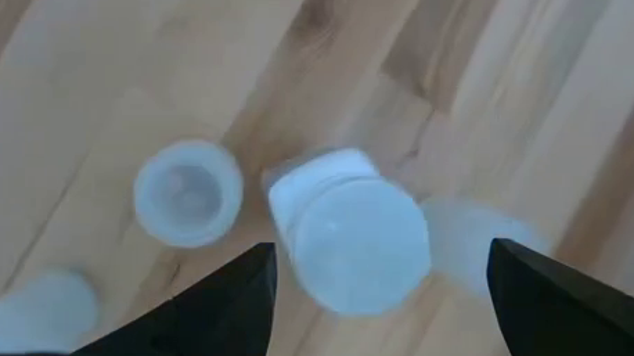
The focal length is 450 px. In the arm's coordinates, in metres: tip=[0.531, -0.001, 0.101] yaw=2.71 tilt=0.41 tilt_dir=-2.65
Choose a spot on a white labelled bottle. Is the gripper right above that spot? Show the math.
White labelled bottle: pixel (349, 244)
Spot straight below the gripper: (361, 248)
Gap right in the picture: about -0.003 m
Gap up in the picture: about 0.002 m
Picture right, in the arm's axes = (cos(yaw), sin(yaw)) = (cos(2.71), sin(2.71)) = (-0.908, 0.418)
Picture up, in the arm's axes = (-sin(yaw), cos(yaw)) = (-0.418, -0.908)
Move = gap right * picture right + gap up * picture up = -0.003 * (-0.908, 0.418) + 0.002 * (-0.418, -0.908) = (0.002, -0.003) m
New position = tip + move = (0.531, -0.001) + (0.002, -0.003) = (0.533, -0.004) m
Length of the move = sqrt(0.002^2 + (-0.003)^2) = 0.004 m
Lined up (within 0.02 m)? 0.004 < 0.02, so yes
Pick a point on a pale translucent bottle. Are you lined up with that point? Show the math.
Pale translucent bottle: pixel (187, 191)
Spot straight below the gripper: (361, 248)
Gap right in the picture: about -0.048 m
Gap up in the picture: about 0.015 m
Picture right, in the arm's axes = (cos(yaw), sin(yaw)) = (cos(2.71), sin(2.71)) = (-0.908, 0.418)
Picture up, in the arm's axes = (-sin(yaw), cos(yaw)) = (-0.418, -0.908)
Move = gap right * picture right + gap up * picture up = -0.048 * (-0.908, 0.418) + 0.015 * (-0.418, -0.908) = (0.037, -0.034) m
New position = tip + move = (0.531, -0.001) + (0.037, -0.034) = (0.568, -0.035) m
Length of the move = sqrt(0.037^2 + (-0.034)^2) = 0.050 m
Lined up (within 0.02 m)? 0.050 >= 0.02, so no
